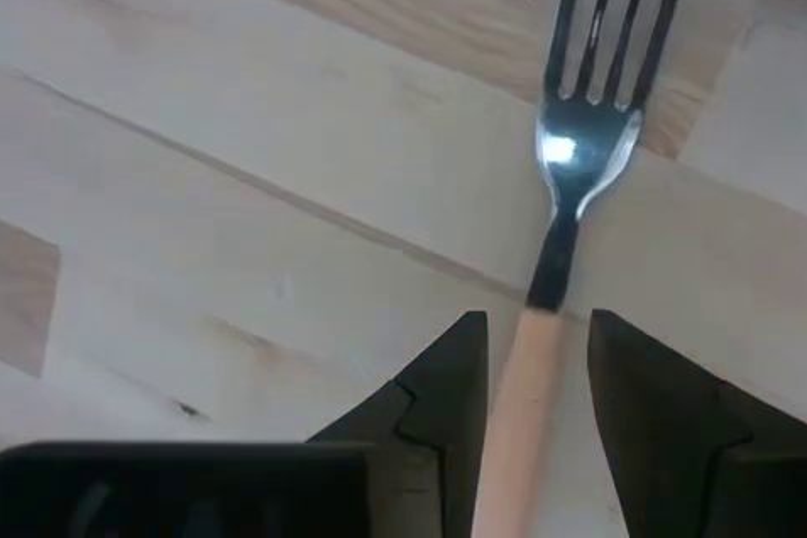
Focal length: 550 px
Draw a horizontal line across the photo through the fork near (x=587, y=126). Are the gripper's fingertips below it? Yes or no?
Yes
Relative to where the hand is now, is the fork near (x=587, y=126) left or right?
Right
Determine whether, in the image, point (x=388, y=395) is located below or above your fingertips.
Below
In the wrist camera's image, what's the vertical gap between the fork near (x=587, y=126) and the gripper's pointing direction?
Up 35 mm
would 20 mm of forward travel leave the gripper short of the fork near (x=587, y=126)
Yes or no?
Yes
